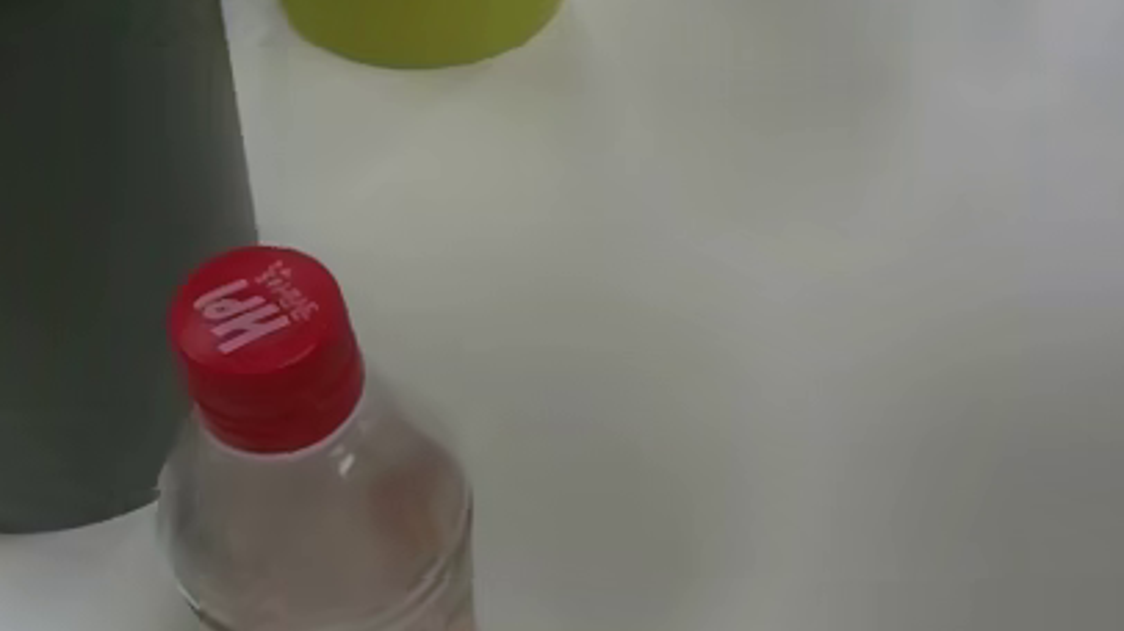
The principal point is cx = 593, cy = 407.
pos of the bottle relative to cam, x right, y down, z forward, in cm
(-5.7, 1.8, 20.6)
